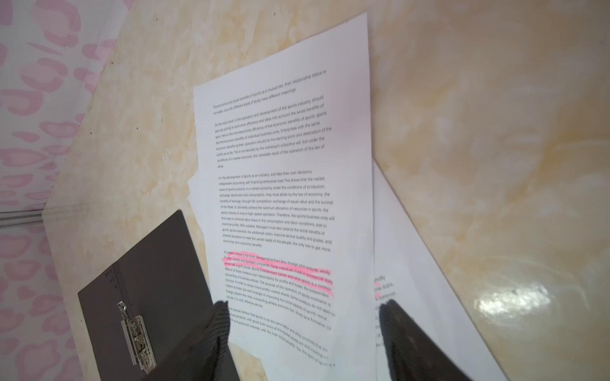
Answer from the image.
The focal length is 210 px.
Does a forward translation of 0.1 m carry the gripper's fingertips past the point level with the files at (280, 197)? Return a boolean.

false

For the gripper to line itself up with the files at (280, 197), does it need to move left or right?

left

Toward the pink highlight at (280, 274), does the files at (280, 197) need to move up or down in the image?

down

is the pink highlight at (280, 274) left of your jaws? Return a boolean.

true

